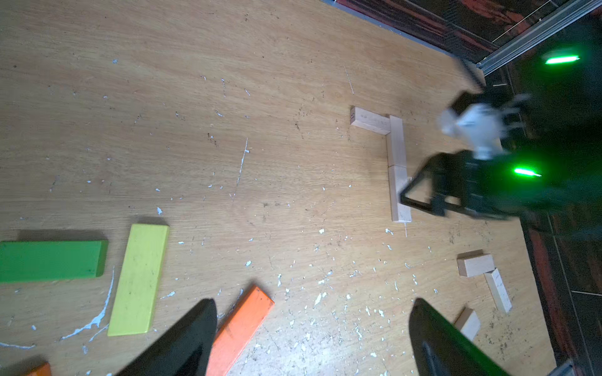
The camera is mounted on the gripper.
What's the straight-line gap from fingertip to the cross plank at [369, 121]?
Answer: The fingertips are 325 mm from the cross plank at [369, 121].
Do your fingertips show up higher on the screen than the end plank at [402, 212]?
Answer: No.
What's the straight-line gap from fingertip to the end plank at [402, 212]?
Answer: The fingertips are 294 mm from the end plank at [402, 212].
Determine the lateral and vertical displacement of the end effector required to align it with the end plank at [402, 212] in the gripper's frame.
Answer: To center the end plank at [402, 212] on the tool axis, the gripper moves 154 mm right and 99 mm down.
